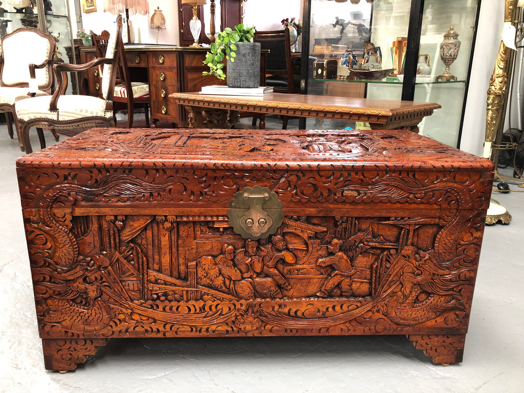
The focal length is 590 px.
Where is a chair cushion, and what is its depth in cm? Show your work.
Position in the image: (64, 108)
Edges: (16, 109), (112, 111)
Size in the image = √((112 - 16)² + (111 - 109)²) = 96 px
Real size ≈ 47.2 cm
Distance from the camera = focal length × real size / size in the image = 590 × 47.2 / 96 = 290.1 cm
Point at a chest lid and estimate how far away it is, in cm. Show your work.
Position in the image: (255, 150)
Edges: (20, 157), (490, 161)
Size in the image = √((490 - 20)² + (161 - 157)²) = 470 px
Real size ≈ 109.0 cm
Distance from the camera = focal length × real size / size in the image = 590 × 109.0 / 470 = 136.8 cm
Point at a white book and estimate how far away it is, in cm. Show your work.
Position in the image: (235, 91)
Edges: (200, 91), (272, 91)
Size in the image = 272 - 200 = 72 px
Real size ≈ 29.9 cm
Distance from the camera = focal length × real size / size in the image = 590 × 29.9 / 72 = 245.0 cm
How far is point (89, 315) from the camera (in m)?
1.33
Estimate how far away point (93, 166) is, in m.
1.25
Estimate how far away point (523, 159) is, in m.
3.04
